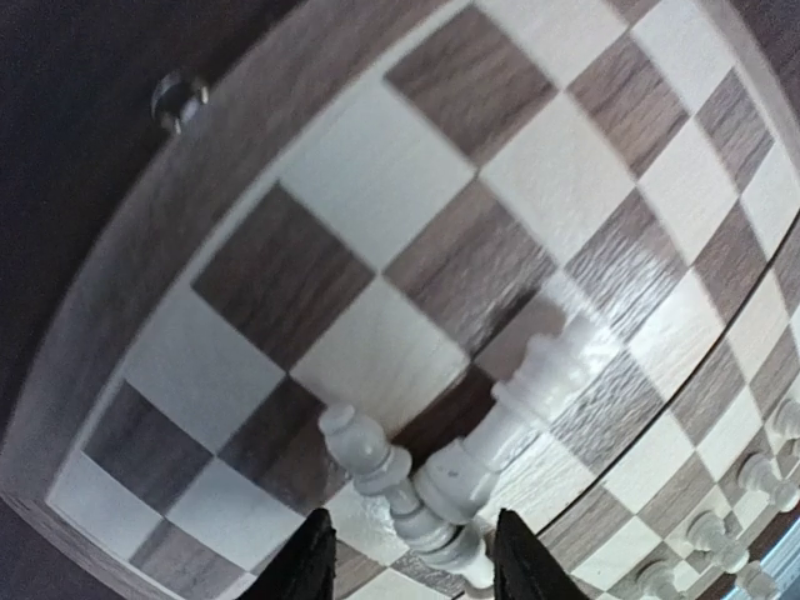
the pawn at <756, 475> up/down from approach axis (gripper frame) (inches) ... down by 0.9
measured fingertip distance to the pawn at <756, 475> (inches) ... 5.5
